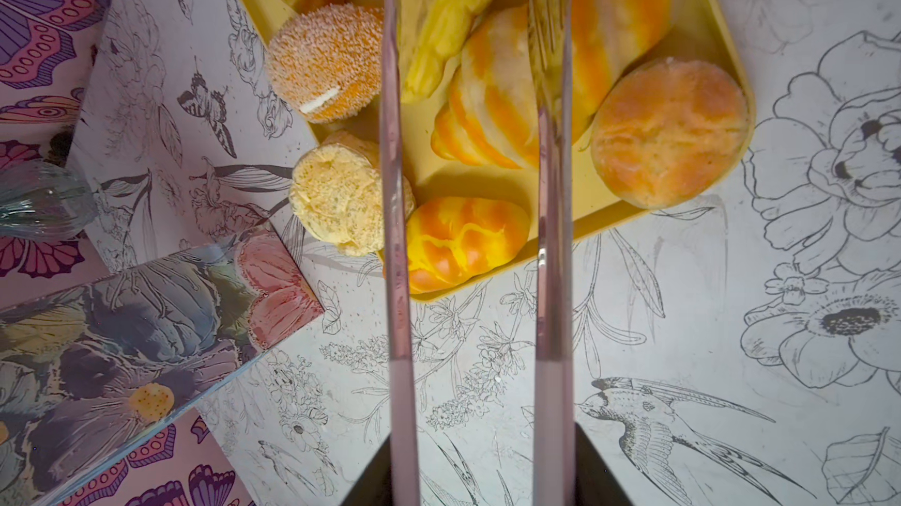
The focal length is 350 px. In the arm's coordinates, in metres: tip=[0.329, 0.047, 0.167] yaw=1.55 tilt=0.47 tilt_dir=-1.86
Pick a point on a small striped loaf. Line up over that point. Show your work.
Small striped loaf: pixel (467, 234)
Where the gripper would land: (597, 249)
Gap right in the picture: about -0.078 m
Gap up in the picture: about 0.008 m
Picture right, in the arm's axes = (cos(yaw), sin(yaw)) = (cos(1.55), sin(1.55)) = (0.021, 1.000)
Picture up, in the arm's axes = (-sin(yaw), cos(yaw)) = (-1.000, 0.021)
Move = gap right * picture right + gap up * picture up = -0.078 * (0.021, 1.000) + 0.008 * (-1.000, 0.021) = (-0.010, -0.078) m
New position = tip + move = (0.329, 0.047) + (-0.010, -0.078) = (0.319, -0.031) m
Length of the move = sqrt((-0.010)^2 + (-0.078)^2) = 0.079 m
Lined up already (within 0.02 m)? 0.079 >= 0.02, so no
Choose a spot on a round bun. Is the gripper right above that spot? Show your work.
Round bun: pixel (670, 127)
Where the gripper would land: (597, 249)
Gap right in the picture: about 0.031 m
Gap up in the picture: about 0.074 m
Picture right, in the arm's axes = (cos(yaw), sin(yaw)) = (cos(1.55), sin(1.55)) = (0.021, 1.000)
Picture up, in the arm's axes = (-sin(yaw), cos(yaw)) = (-1.000, 0.021)
Move = gap right * picture right + gap up * picture up = 0.031 * (0.021, 1.000) + 0.074 * (-1.000, 0.021) = (-0.073, 0.033) m
New position = tip + move = (0.329, 0.047) + (-0.073, 0.033) = (0.256, 0.080) m
Length of the move = sqrt((-0.073)^2 + 0.033^2) = 0.080 m
Lined up (within 0.02 m)? 0.080 >= 0.02, so no
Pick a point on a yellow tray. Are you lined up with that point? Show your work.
Yellow tray: pixel (698, 38)
Where the gripper would land: (597, 249)
Gap right in the picture: about 0.038 m
Gap up in the picture: about 0.111 m
Picture right, in the arm's axes = (cos(yaw), sin(yaw)) = (cos(1.55), sin(1.55)) = (0.021, 1.000)
Picture up, in the arm's axes = (-sin(yaw), cos(yaw)) = (-1.000, 0.021)
Move = gap right * picture right + gap up * picture up = 0.038 * (0.021, 1.000) + 0.111 * (-1.000, 0.021) = (-0.110, 0.040) m
New position = tip + move = (0.329, 0.047) + (-0.110, 0.040) = (0.219, 0.087) m
Length of the move = sqrt((-0.110)^2 + 0.040^2) = 0.117 m
Lined up (within 0.02 m)? 0.117 >= 0.02, so no
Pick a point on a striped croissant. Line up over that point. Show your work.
Striped croissant: pixel (625, 6)
Where the gripper would land: (597, 249)
Gap right in the picture: about 0.005 m
Gap up in the picture: about 0.121 m
Picture right, in the arm's axes = (cos(yaw), sin(yaw)) = (cos(1.55), sin(1.55)) = (0.021, 1.000)
Picture up, in the arm's axes = (-sin(yaw), cos(yaw)) = (-1.000, 0.021)
Move = gap right * picture right + gap up * picture up = 0.005 * (0.021, 1.000) + 0.121 * (-1.000, 0.021) = (-0.121, 0.008) m
New position = tip + move = (0.329, 0.047) + (-0.121, 0.008) = (0.208, 0.055) m
Length of the move = sqrt((-0.121)^2 + 0.008^2) = 0.121 m
Lined up already (within 0.02 m)? 0.121 >= 0.02, so no
